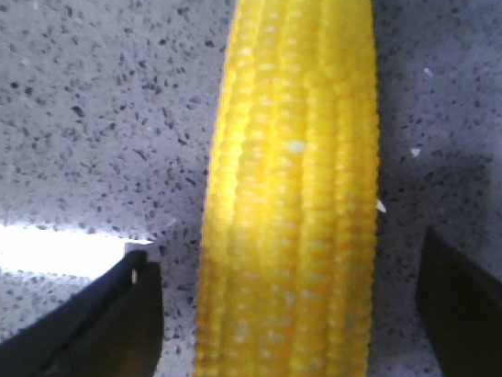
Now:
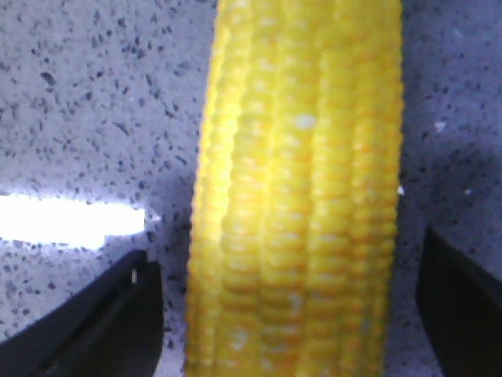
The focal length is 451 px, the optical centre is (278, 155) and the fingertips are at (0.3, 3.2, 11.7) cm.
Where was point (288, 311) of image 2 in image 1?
[283, 307]
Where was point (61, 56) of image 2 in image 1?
[89, 92]
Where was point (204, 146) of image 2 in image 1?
[213, 168]
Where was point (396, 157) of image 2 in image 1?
[373, 177]
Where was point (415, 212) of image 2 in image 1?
[395, 228]
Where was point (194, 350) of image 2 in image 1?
[202, 346]
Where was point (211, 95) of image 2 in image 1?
[220, 125]
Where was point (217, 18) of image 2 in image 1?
[226, 63]
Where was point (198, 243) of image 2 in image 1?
[207, 250]
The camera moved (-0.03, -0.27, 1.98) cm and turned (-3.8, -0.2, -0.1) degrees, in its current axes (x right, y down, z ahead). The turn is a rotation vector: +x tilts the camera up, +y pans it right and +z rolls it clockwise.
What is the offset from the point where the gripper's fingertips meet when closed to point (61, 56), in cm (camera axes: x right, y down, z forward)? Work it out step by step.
In image 1: (89, 92)
Lens distortion: small
Without the rotation = (89, 92) rotated by (3.8, 0.2, 0.1) degrees = (89, 61)
Parallax in x = 89 - 61 = 28 px
Pixels from centre = 89 - 278 = -189 px
Depth = (focal length · move right - pixels from centre · move ahead) / parallax = (451 · (-0.03) - (-189) · 1.98) / 28 = (-13.53 - (-374.22)) / 28 = 360.69 / 28 = 12.9 cm
Right of the camera = (x - centre x) · depth / focal length = (61 - 278) · 12.9 / 451 = -6.2 cm
Down from the camera = (y - centre y) · depth / focal length = (56 - 155) · 12.9 / 451 = -2.8 cm
From the fingertips = (right, down, depth) - fingertips = (-6.2, -2.8, 12.9) - (0.3, 3.2, 11.7) = (-6.5, -6.0, 1.2) cm
If I closed now, would that point be between the fingertips? no
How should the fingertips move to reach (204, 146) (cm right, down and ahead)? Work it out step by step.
In image 1: (213, 168)
Lens distortion: small
Without the rotation = (213, 168) rotated by (3.8, 0.2, 0.1) degrees = (215, 138)
Parallax in x = 215 - 204 = 11 px
Pixels from centre = 215 - 278 = -63 px
Depth = (focal length · move right - pixels from centre · move ahead) / parallax = (451 · (-0.03) - (-63) · 1.98) / 11 = (-13.53 - (-124.74)) / 11 = 111.21 / 11 = 10.1 cm
Right of the camera = (x - centre x) · depth / focal length = (204 - 278) · 10.1 / 451 = -1.7 cm
Down from the camera = (y - centre y) · depth / focal length = (146 - 155) · 10.1 / 451 = -0.2 cm
From the fingertips = (right, down, depth) - fingertips = (-1.7, -0.2, 10.1) - (0.3, 3.2, 11.7) = (-2.0, -3.4, -1.6) cm
If I closed now, would that point be between the fingertips? no
